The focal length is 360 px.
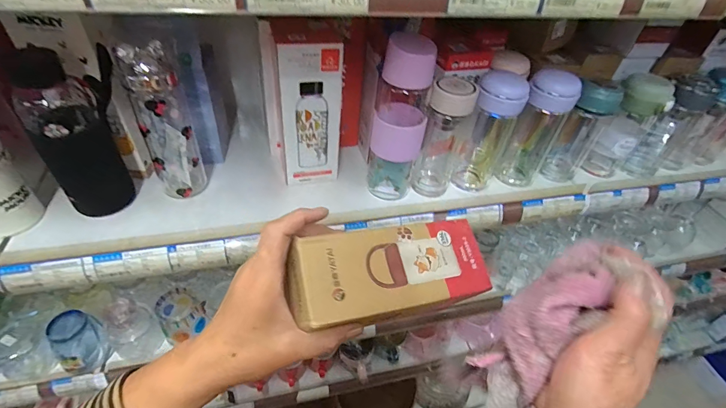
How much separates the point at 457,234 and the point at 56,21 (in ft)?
1.542

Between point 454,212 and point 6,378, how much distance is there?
75.3 centimetres

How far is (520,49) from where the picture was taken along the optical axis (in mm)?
559

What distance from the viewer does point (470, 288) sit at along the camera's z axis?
1.077ft

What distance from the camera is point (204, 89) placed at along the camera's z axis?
48.3 cm

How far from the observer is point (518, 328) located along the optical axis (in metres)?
0.267

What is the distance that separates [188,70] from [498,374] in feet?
1.577

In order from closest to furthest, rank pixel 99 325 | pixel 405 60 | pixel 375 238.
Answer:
pixel 375 238 → pixel 405 60 → pixel 99 325

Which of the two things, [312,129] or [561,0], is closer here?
[561,0]

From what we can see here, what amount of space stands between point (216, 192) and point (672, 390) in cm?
183.6

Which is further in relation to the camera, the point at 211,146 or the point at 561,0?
the point at 211,146

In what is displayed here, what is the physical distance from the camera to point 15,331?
1.888 feet

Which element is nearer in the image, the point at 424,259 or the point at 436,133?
the point at 424,259

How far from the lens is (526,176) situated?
1.912 feet

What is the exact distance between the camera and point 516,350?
0.269m

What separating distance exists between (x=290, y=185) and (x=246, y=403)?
626 mm

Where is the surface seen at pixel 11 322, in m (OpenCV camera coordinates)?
(-0.564, 0.190, 0.578)

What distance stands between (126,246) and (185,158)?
0.128m

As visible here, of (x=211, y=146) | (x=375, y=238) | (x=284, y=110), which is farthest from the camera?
(x=211, y=146)

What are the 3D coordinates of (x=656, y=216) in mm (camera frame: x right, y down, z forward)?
(646, 28, 791)

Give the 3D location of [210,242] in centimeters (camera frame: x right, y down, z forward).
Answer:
(-18.9, 4.8, 44.6)

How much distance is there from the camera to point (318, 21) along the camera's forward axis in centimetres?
45.3

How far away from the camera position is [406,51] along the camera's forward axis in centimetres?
39.7
